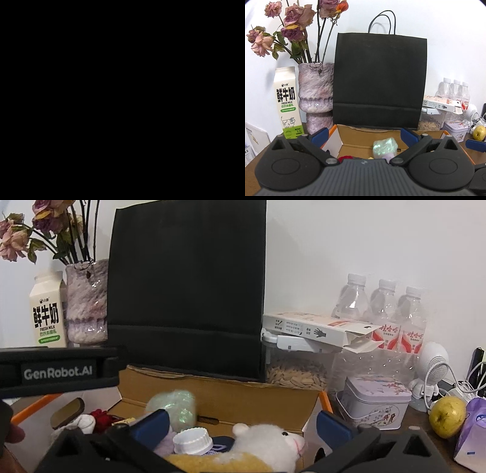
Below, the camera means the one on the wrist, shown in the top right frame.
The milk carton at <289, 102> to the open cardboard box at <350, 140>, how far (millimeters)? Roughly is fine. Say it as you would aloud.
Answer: Two hundred sixteen millimetres.
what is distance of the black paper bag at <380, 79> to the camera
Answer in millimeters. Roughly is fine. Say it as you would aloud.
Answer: Two hundred eighty-eight millimetres.
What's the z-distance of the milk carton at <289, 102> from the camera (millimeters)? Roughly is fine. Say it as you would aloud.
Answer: Two hundred eighty millimetres.
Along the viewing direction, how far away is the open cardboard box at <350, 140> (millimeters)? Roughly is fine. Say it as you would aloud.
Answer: Three hundred ten millimetres.
